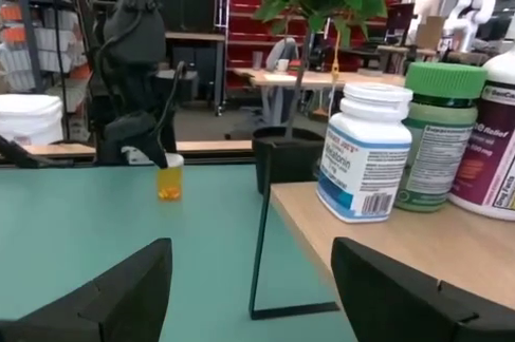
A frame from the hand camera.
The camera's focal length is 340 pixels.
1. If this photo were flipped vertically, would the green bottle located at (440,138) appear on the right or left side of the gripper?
Right
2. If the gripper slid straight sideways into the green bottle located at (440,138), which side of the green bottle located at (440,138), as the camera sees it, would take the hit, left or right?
Left
